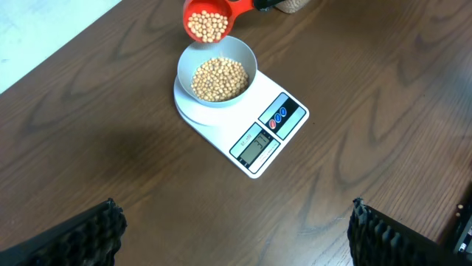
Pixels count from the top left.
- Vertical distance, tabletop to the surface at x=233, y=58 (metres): 0.051
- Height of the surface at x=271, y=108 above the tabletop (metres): 0.021
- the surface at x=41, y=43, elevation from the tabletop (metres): 0.030
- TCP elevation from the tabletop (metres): 0.294
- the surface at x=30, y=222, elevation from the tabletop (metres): 0.000
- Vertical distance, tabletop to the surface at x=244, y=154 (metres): 0.019
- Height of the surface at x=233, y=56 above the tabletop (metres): 0.054
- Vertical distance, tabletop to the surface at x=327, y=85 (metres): 0.000
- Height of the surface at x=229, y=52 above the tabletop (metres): 0.058
